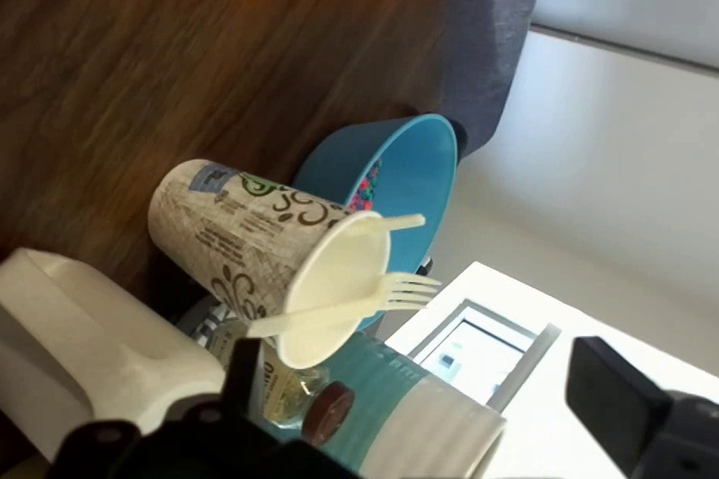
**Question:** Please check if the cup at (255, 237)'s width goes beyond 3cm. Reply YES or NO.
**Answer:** YES

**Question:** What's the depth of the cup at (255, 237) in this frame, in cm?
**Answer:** Roughly 27cm

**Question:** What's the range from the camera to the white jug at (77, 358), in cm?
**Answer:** Roughly 22cm

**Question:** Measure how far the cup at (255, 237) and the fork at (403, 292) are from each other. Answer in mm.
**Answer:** Roughly 116mm

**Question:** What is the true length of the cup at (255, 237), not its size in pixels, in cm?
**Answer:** Roughly 13cm

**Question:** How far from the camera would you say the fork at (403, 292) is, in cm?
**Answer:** Roughly 35cm

